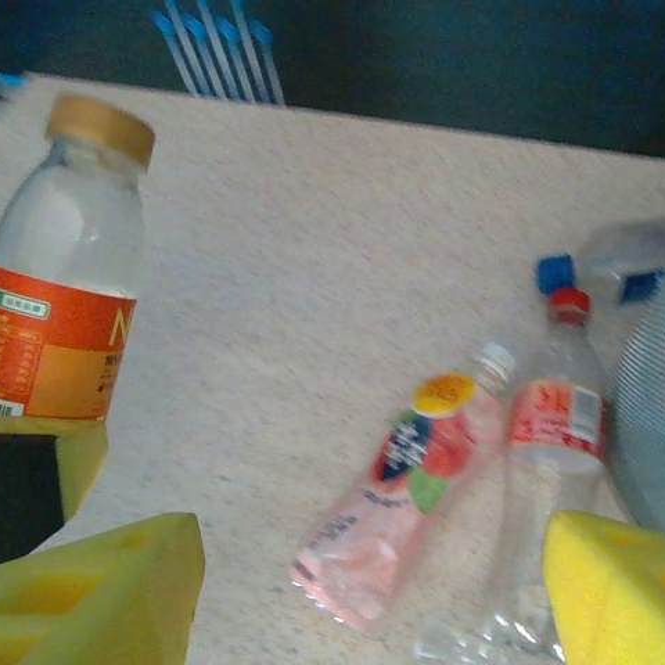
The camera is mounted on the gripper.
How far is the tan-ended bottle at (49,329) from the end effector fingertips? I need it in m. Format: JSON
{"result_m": 0.169}
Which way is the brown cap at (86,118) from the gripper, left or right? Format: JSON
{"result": "left"}
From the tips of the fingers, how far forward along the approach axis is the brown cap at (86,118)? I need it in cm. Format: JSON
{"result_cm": 15.6}
